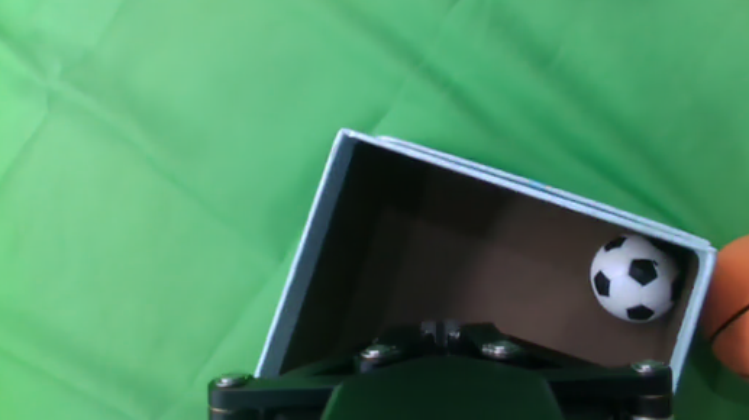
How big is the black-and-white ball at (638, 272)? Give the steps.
Physical size ~ 3.3 cm
Opposite edges: (609, 312), (658, 247)
Size in pixels = sqrt((658 - 609)**2 + (312 - 247)**2) = 81 px
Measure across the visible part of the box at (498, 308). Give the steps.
Physical size ~ 14.5 cm
Opposite edges: (299, 249), (682, 364)
Size in pixels = sqrt((682 - 299)**2 + (364 - 249)**2) = 400 px
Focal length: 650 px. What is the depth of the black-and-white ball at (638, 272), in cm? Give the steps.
Depth = focal length * physical size / size in pixels = 650 * 3.3 / 81 = 26.5 cm
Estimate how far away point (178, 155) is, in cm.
36.6
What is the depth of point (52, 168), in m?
0.388
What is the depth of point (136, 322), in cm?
36.1
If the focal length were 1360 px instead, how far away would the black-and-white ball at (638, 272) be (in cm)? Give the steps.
Depth = focal length * physical size / size in pixels = 1360 * 3.3 / 81 = 55.4 cm
